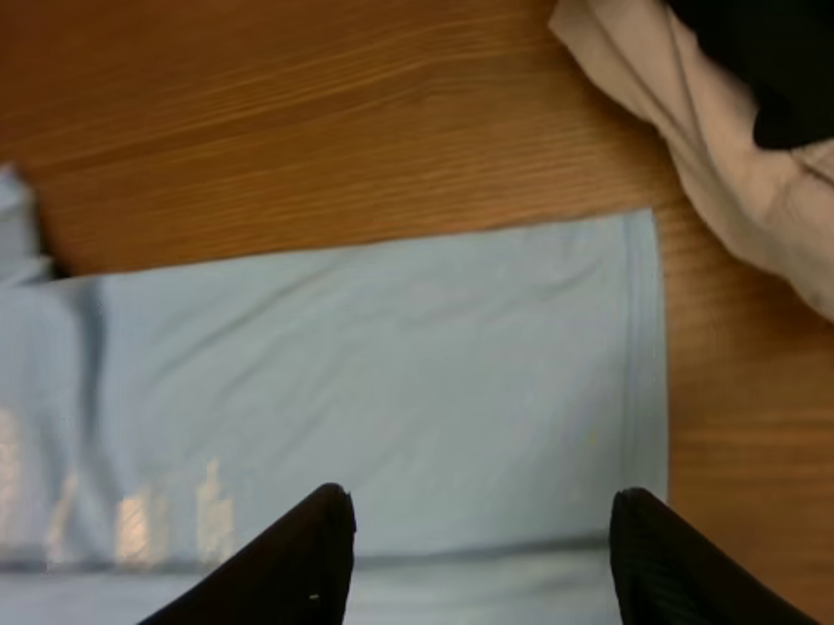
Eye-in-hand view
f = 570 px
- lateral correction for the blue cloth @ (428, 372): Left
- lateral and vertical gripper move to the black garment @ (826, 54): 4.3 inches right, 2.8 inches up
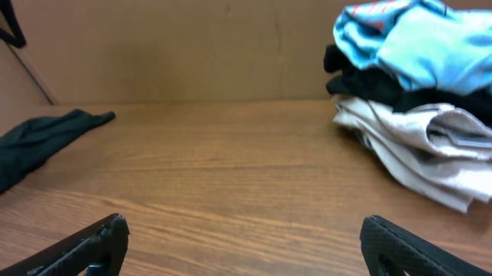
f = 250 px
- lateral correction for the light blue cloth garment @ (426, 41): Right
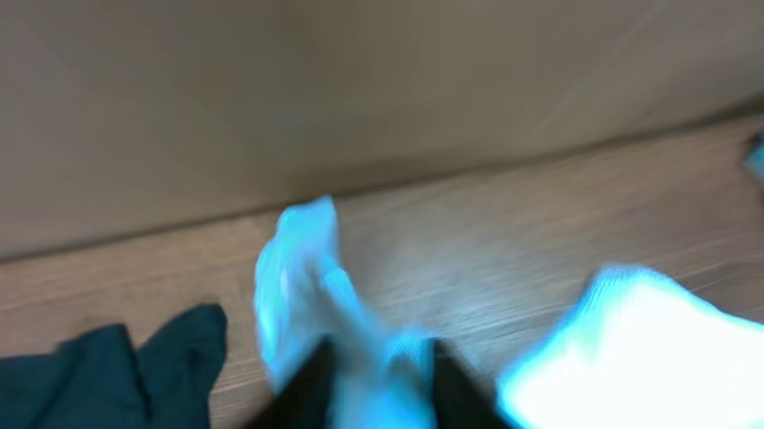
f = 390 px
- lateral correction for the black garment @ (97, 386): Left
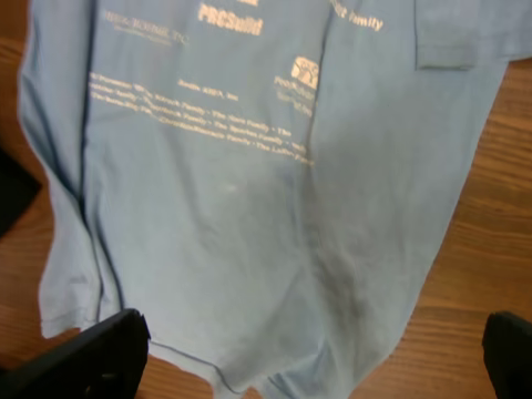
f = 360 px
- lateral correction for the black garment @ (1, 188): Left
